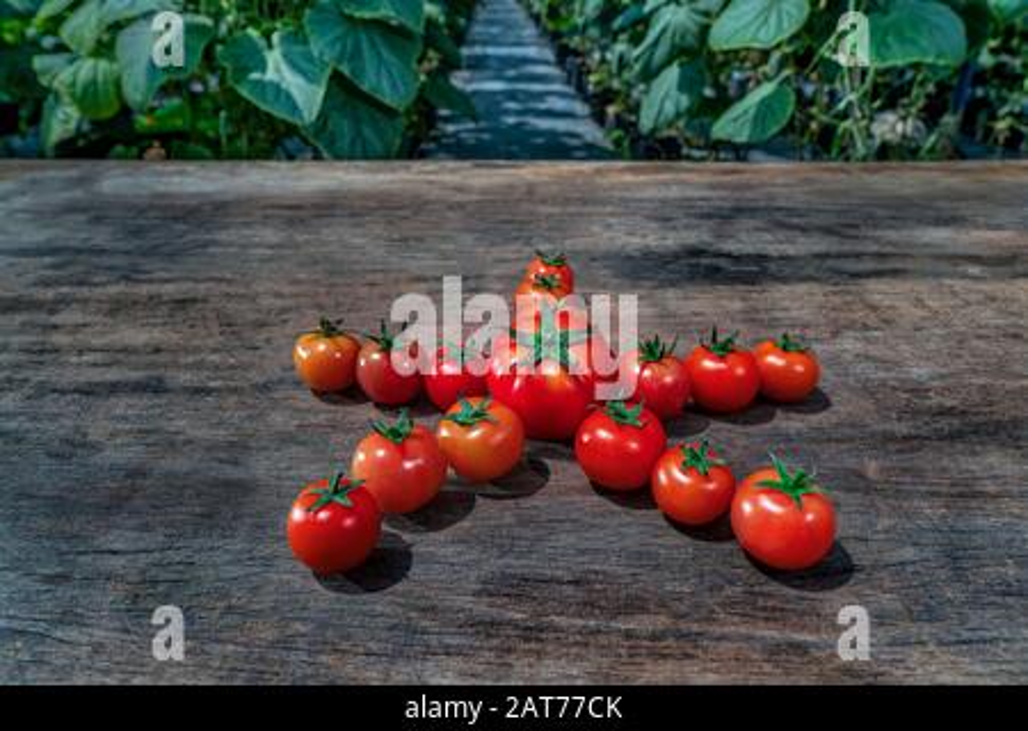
foreground pick, pixel (969, 428) vs pixel (419, 553): pixel (419, 553)
depth of the tomato calyx located at (791, 483): 58.6 centimeters
the tomato calyx located at (791, 483) ↔ the ripe red tomato located at (544, 380) distance: 14.7 centimeters
